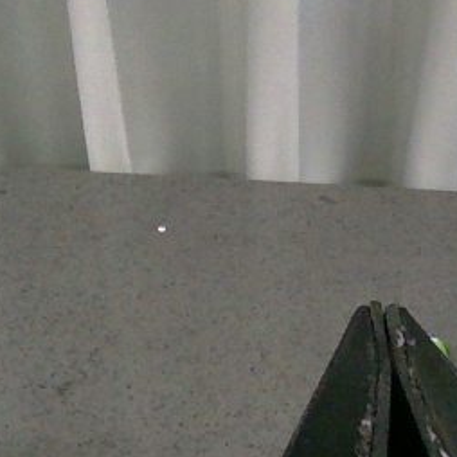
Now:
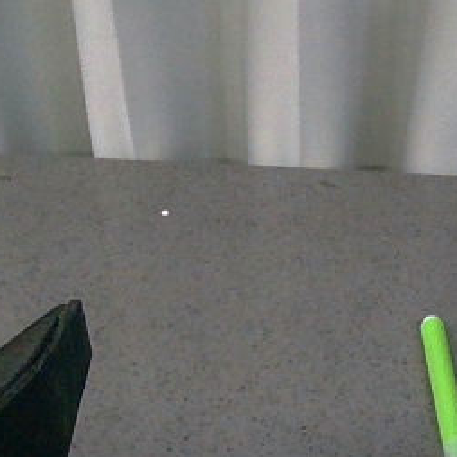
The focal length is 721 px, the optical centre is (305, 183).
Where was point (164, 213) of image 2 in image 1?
[161, 229]
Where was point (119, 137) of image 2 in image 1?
[116, 150]
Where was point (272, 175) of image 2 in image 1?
[271, 190]
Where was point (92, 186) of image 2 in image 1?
[88, 201]
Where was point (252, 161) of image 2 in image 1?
[251, 175]
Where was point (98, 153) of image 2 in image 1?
[94, 167]
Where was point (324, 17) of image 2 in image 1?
[324, 30]
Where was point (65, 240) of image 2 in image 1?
[60, 256]
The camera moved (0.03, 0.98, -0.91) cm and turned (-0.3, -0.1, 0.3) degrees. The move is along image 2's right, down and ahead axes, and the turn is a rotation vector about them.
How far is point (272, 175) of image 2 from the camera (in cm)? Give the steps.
Match in image 1: (271, 190)
Lens distortion: small
Corrected for the turn = (271, 190) rotated by (0.3, 0.1, -0.3) degrees = (272, 186)
Disparity in y = 186 - 175 = 11 px
Pixels from centre = 186 - 183 = 3 px
Depth = (focal length * move down - pixels from centre * move ahead) / disparity = (721 * 0.98 - 3 * (-0.91)) / 11 = (706.58 - (-2.73)) / 11 = 709.31 / 11 = 64.5 cm
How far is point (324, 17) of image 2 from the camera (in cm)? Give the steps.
Match in image 1: (324, 30)
Lens distortion: small
Corrected for the turn = (324, 30) rotated by (0.3, 0.1, -0.3) degrees = (324, 26)
Disparity in y = 26 - 17 = 9 px, too small to triangulate
Estimated depth ~ 58.1 cm
